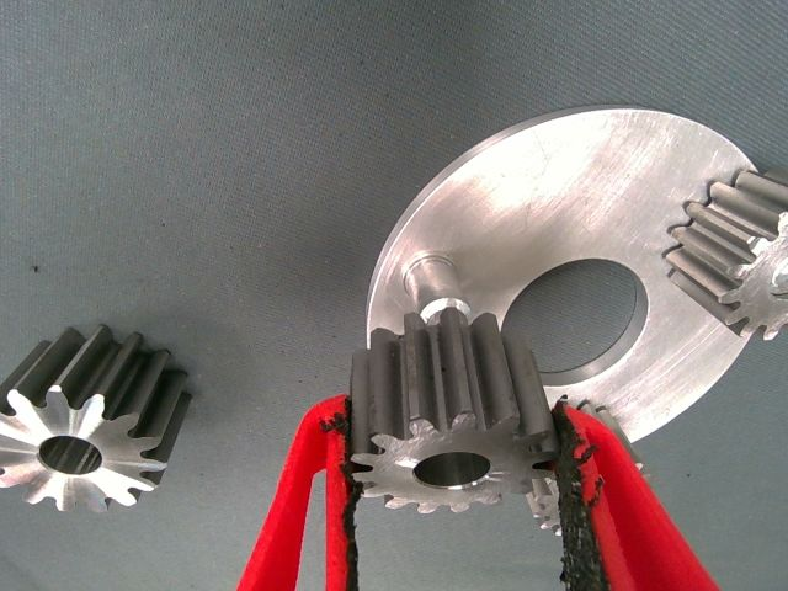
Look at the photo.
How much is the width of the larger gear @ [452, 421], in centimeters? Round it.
4 centimeters.

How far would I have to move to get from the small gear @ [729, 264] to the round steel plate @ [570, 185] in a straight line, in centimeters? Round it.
5 centimeters.

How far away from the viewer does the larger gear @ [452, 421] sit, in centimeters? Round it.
8 centimeters.

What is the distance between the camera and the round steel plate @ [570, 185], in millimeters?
133 millimeters.

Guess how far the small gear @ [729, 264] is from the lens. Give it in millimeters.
124 millimeters.

